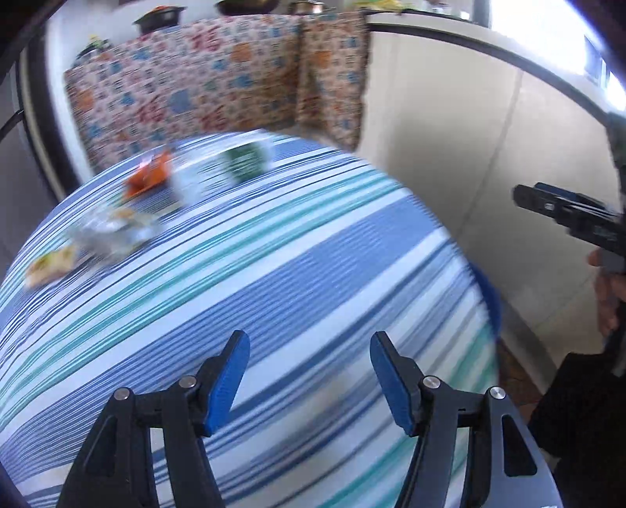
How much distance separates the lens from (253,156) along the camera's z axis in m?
0.23

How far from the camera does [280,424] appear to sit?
0.10 m

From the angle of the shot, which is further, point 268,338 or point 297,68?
point 297,68

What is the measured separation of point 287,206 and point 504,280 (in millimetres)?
713

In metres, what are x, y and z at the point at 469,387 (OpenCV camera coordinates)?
(0.100, 0.074, 0.111)

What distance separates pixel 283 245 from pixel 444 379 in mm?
148

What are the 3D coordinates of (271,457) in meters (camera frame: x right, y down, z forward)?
(-0.018, 0.093, 0.091)

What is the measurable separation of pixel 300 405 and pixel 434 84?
2.554 ft

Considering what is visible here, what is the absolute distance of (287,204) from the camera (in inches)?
8.55

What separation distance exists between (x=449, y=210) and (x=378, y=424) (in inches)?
29.06

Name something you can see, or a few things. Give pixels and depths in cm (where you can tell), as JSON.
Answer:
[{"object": "green packet", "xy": [246, 160], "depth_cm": 22.6}, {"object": "pale wall", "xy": [470, 156], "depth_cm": 49.9}, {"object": "clear crumpled wrapper", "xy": [113, 231]}, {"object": "orange wrapper", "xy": [151, 174], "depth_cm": 22.1}, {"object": "yellowish wrapper", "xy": [48, 265]}, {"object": "floral cloth", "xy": [218, 82], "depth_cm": 64.7}]

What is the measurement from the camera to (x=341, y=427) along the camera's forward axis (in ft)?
0.34

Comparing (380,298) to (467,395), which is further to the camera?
(380,298)

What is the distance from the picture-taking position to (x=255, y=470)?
8.6 cm

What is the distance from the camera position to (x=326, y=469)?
88 millimetres

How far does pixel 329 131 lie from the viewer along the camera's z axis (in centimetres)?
92.6

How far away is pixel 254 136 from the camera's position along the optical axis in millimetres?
228

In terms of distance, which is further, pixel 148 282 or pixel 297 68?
pixel 297 68
